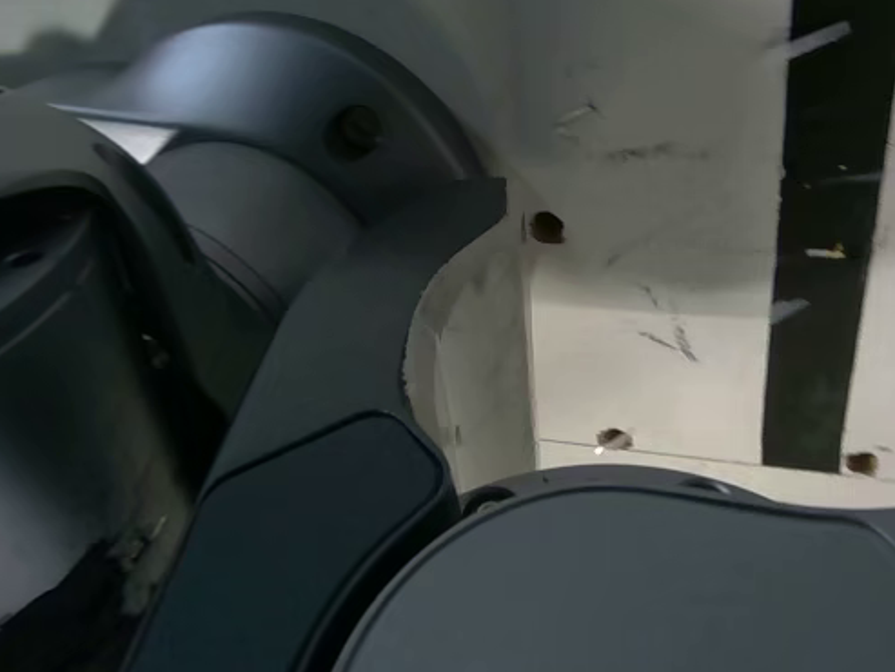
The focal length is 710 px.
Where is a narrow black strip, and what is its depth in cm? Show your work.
Location: (841, 142)
Edge pixels: (784, 134), (887, 149)
Size in pixels = sqrt((887 - 784)^2 + (149 - 134)^2) = 104 px
Real size ≈ 2.0 cm
Distance from the camera = focal length * real size / size in pixels = 710 * 2.0 / 104 = 13.7 cm
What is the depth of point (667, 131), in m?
0.154
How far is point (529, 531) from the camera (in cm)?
5.9
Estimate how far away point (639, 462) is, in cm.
21.0
